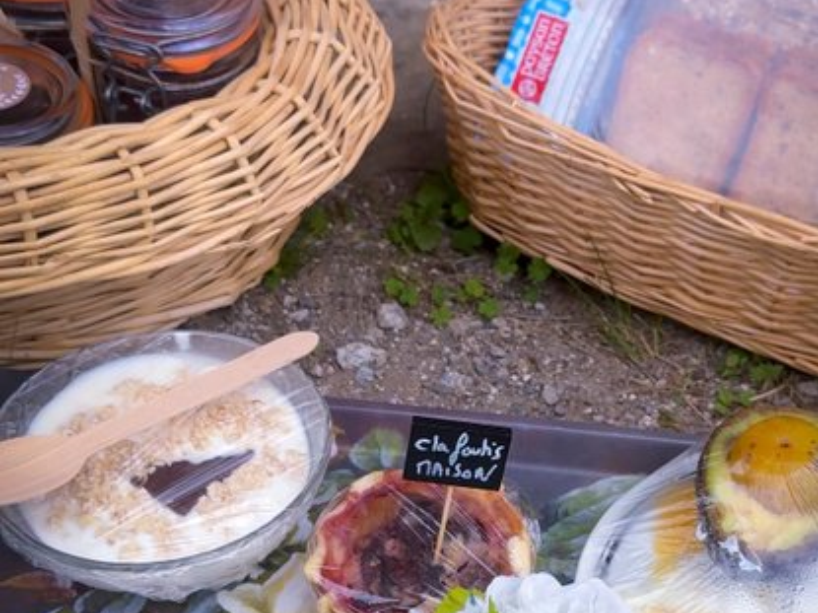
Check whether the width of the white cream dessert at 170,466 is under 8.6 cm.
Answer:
no
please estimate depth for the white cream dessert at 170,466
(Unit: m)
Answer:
0.734 m, roughly.
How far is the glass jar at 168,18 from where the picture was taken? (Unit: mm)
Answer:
About 852 mm from the camera.
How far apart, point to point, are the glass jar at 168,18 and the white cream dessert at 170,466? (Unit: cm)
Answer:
They're about 23.4 cm apart.
